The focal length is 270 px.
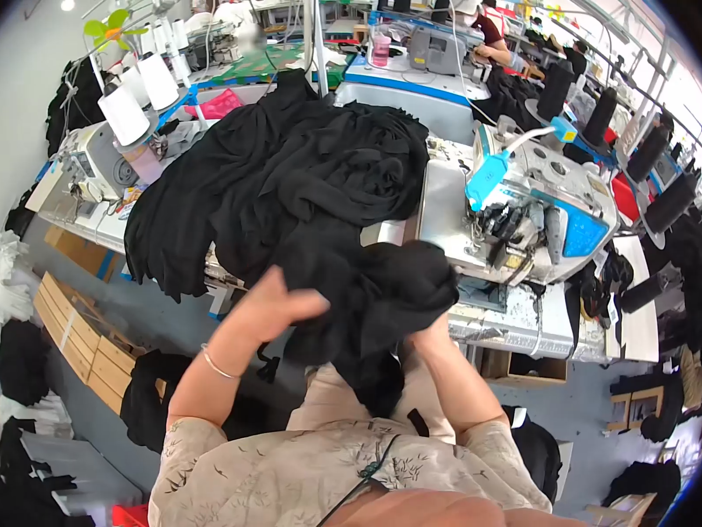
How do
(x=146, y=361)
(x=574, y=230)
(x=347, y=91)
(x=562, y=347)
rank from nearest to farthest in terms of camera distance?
(x=574, y=230) → (x=562, y=347) → (x=146, y=361) → (x=347, y=91)

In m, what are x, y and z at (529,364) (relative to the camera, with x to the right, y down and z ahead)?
(0.822, 0.453, 0.964)

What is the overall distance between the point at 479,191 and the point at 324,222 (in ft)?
0.90

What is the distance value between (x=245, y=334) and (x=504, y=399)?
4.489ft

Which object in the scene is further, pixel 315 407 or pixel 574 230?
pixel 315 407

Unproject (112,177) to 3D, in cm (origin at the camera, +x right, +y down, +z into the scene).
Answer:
(-70.0, -26.2, 52.8)

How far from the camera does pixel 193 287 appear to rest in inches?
19.90

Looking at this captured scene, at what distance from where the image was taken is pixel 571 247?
1.139ft

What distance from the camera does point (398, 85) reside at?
0.86m

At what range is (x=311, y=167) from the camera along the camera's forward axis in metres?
0.54

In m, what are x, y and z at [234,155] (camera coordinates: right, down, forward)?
(-0.272, -0.257, 0.557)

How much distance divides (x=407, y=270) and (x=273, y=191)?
33.8 centimetres

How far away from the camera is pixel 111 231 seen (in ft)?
1.76

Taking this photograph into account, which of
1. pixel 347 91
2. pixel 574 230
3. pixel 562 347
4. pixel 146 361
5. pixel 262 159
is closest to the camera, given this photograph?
pixel 574 230

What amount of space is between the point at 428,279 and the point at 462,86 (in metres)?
1.00

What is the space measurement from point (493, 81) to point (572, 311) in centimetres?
98.3

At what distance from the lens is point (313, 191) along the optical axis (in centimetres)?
46.8

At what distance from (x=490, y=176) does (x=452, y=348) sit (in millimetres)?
217

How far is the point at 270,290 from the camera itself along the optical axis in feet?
0.89

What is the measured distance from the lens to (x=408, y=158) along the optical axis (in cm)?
57.5

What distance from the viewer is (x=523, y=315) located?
17.75 inches

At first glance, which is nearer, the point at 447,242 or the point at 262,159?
the point at 447,242
